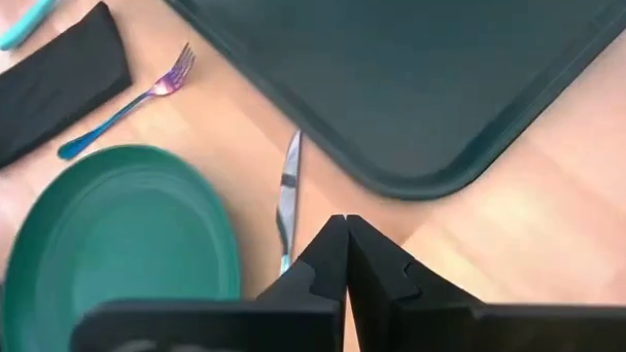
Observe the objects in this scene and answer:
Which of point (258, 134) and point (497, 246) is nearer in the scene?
point (497, 246)

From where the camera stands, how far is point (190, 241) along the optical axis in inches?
12.09

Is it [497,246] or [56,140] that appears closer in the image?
[497,246]

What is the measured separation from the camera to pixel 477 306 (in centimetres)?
3.6

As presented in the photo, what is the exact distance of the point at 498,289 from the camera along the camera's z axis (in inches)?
9.30

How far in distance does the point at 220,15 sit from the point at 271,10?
5.7cm

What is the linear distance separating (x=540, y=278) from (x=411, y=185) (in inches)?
4.21

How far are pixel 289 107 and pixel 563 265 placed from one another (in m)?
0.23

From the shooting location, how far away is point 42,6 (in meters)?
0.42

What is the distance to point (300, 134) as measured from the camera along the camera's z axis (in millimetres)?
299

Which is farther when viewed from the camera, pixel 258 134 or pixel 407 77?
pixel 258 134

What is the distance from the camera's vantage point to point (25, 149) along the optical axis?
38.5 centimetres

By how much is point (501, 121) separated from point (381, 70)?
4.10 inches

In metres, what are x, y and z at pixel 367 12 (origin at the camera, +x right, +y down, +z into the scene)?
(0.049, -0.148, 0.302)

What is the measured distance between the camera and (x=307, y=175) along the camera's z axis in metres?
0.29

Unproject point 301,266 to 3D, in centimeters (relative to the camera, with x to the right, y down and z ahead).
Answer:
(-0.2, 1.9, 7.0)

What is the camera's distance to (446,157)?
0.845 ft

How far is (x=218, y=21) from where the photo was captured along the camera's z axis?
0.35m

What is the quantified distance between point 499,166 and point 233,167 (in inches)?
8.80

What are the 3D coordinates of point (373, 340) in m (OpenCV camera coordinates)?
(0.013, 0.035, 0.071)

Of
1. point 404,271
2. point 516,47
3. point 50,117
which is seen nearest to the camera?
point 404,271

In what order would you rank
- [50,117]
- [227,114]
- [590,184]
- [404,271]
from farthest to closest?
[50,117] → [227,114] → [590,184] → [404,271]

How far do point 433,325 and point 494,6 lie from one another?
1.011 ft
